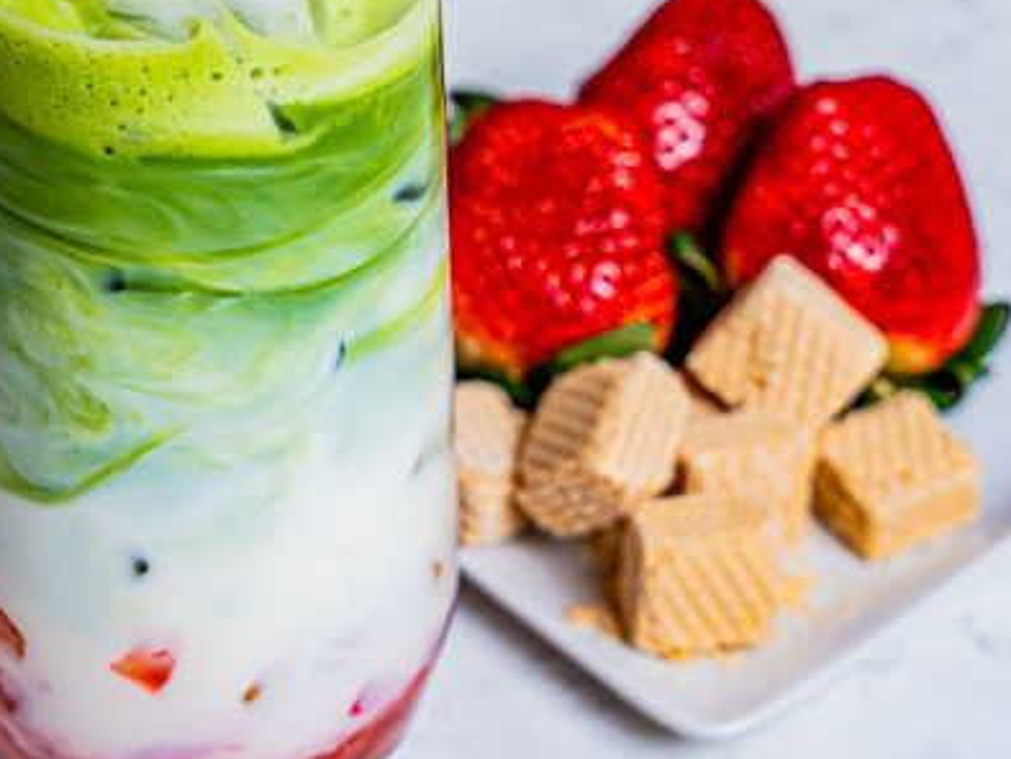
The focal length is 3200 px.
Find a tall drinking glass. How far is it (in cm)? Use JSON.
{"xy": [196, 342], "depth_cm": 37.5}
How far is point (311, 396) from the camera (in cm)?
38.4
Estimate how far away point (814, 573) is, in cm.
49.4
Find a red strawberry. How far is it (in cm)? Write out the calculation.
Location: (866, 214)
Edge pixels: (789, 103), (960, 344)
Span in pixels = sqrt((960 - 789)^2 + (344 - 103)^2) = 296 px
True span ≈ 4.9 cm
Distance from the camera = focal length * true span / span in pixels = 3200 * 4.9 / 296 = 53.0 cm
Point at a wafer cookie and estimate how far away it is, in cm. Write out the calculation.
Location: (789, 347)
Edge pixels: (696, 344), (886, 350)
Span in pixels = sqrt((886 - 696)^2 + (350 - 344)^2) = 190 px
True span ≈ 3.0 cm
Distance from the camera = focal length * true span / span in pixels = 3200 * 3.0 / 190 = 50.5 cm
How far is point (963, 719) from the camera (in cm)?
48.1
